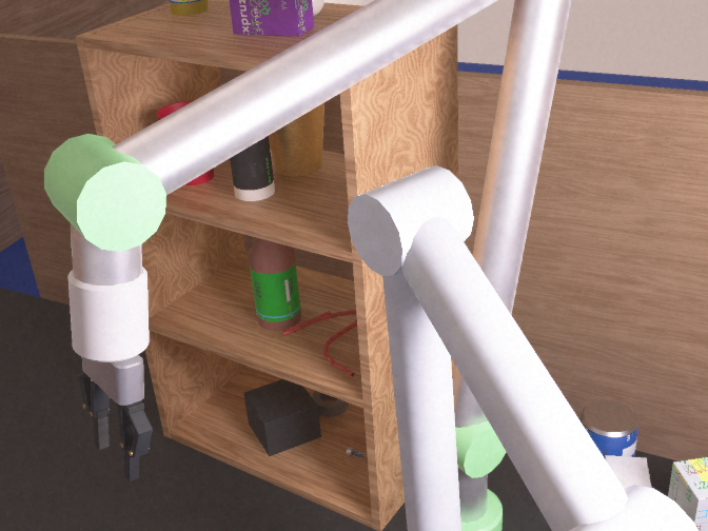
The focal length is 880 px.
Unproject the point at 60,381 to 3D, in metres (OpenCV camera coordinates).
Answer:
(-0.503, 0.199, 1.502)

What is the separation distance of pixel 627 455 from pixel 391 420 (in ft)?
1.046

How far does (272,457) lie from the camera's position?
1.287m

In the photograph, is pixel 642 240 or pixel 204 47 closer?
pixel 204 47

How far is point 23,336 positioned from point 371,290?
35.66 inches

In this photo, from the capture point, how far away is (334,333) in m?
1.194

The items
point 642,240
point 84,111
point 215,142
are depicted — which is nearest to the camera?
point 215,142

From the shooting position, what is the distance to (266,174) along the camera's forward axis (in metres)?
1.087

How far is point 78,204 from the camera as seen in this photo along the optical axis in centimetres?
64.9

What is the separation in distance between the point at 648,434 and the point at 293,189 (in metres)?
0.711

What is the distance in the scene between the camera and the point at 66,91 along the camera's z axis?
1.620 metres

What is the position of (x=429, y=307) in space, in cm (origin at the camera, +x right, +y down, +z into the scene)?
(5.6, 3.1, 66.2)

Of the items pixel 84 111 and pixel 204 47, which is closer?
pixel 204 47

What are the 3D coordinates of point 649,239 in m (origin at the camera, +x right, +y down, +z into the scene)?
(0.413, -0.036, 1.245)

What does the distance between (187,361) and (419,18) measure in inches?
29.46

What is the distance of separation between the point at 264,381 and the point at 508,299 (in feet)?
1.883

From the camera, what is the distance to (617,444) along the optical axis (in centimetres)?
115.0

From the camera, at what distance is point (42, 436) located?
54.29 inches

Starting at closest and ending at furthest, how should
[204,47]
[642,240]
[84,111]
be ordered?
[204,47] → [642,240] → [84,111]

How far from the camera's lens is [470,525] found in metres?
1.123

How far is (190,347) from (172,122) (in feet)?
2.289

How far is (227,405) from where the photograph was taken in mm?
1399

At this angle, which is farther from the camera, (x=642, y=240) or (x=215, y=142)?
(x=642, y=240)
